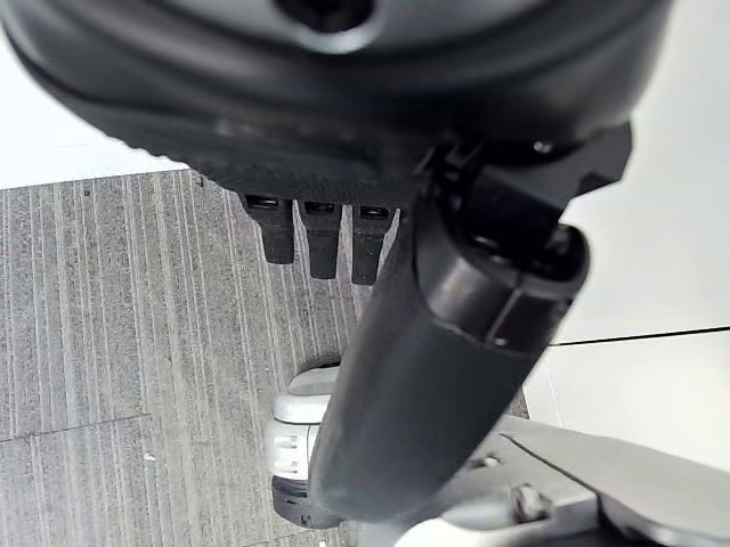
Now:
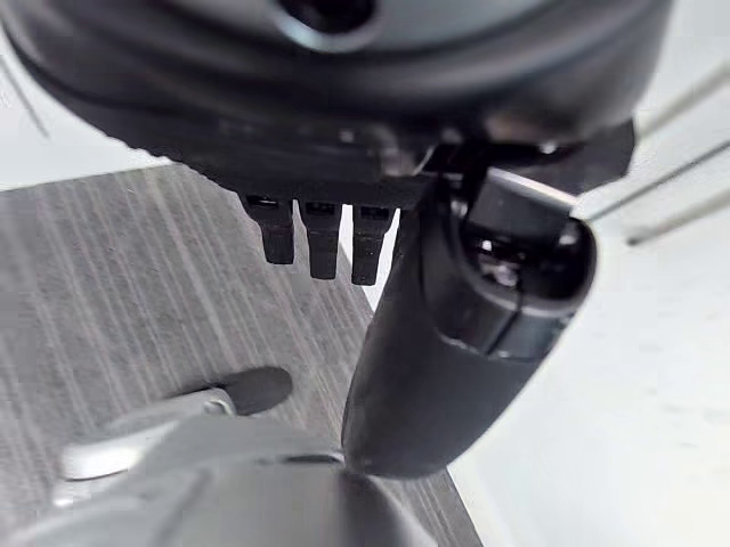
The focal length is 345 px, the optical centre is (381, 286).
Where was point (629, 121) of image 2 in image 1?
on the gripper
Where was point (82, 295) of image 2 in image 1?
[265, 260]
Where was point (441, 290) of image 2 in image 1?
on the gripper
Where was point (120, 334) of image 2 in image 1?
[285, 298]
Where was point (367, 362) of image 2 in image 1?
on the gripper
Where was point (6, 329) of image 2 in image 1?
[209, 276]
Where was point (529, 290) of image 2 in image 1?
on the gripper
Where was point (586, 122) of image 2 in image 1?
on the gripper
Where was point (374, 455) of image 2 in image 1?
on the gripper
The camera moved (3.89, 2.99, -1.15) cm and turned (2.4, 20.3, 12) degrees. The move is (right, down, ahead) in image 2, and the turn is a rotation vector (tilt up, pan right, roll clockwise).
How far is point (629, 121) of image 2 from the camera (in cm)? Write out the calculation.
In image 1: it moves with the camera, so can't triangulate
Depth by eye ≈ 5.6 cm
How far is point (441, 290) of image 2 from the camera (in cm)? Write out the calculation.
In image 1: it moves with the camera, so can't triangulate
Depth by eye ≈ 5.6 cm
